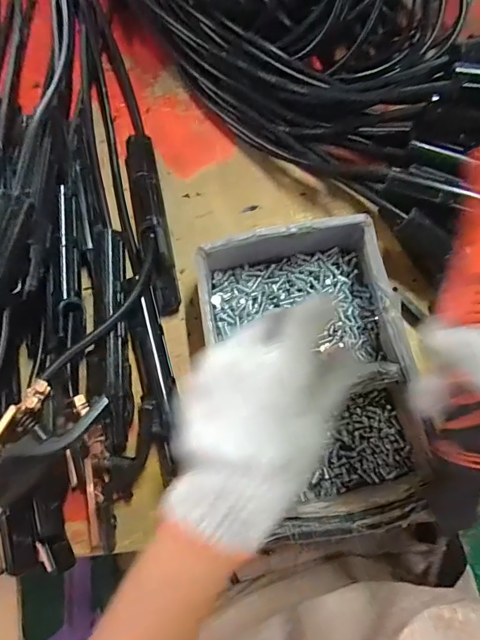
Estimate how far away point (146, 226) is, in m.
0.42
